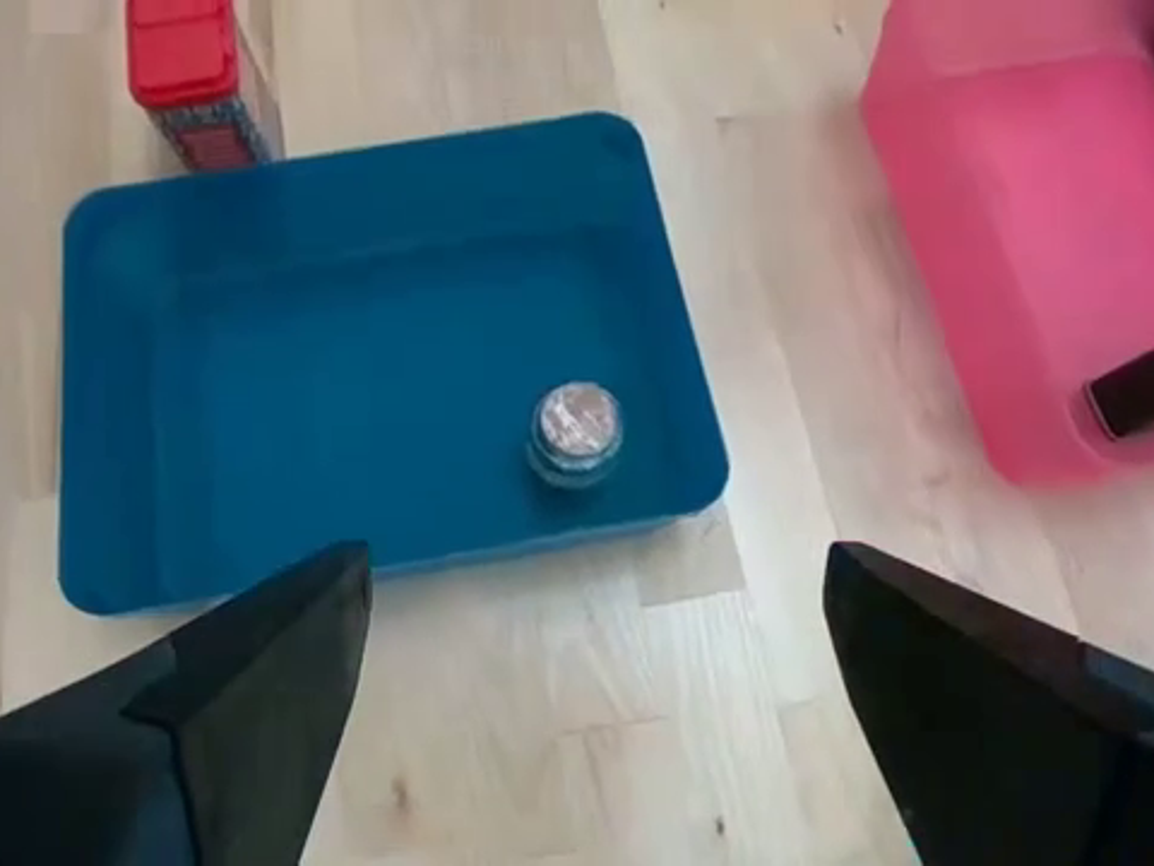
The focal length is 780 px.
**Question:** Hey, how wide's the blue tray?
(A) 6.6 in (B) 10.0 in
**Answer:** B

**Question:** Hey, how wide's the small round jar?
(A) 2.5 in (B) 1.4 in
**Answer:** B

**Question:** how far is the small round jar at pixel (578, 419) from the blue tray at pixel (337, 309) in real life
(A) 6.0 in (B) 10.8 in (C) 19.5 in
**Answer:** A

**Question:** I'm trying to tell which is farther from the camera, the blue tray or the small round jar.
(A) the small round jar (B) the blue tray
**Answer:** B

